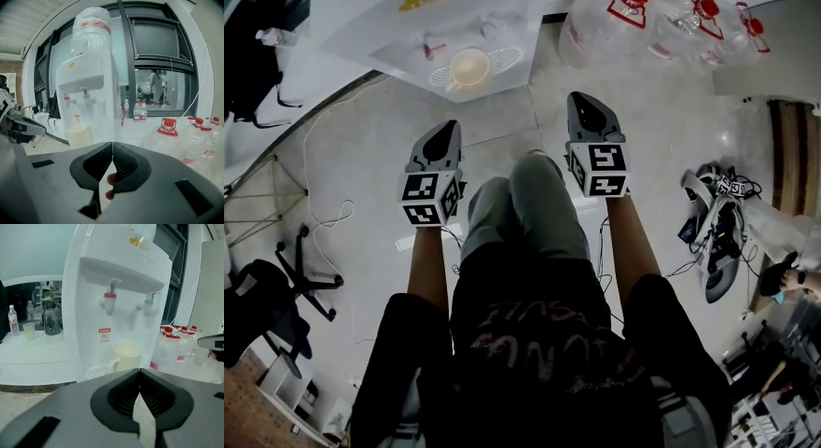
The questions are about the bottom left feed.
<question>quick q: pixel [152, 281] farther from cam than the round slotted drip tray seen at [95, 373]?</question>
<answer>No</answer>
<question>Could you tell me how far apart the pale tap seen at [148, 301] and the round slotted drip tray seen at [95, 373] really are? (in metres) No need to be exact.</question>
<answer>Around 0.26 meters</answer>
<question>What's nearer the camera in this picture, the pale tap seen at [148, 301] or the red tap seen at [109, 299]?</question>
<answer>The red tap</answer>
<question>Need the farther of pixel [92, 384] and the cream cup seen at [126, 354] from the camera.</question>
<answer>The cream cup seen at [126, 354]</answer>
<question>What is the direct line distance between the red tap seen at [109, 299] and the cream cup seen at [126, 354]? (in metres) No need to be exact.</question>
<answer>Around 0.13 meters</answer>
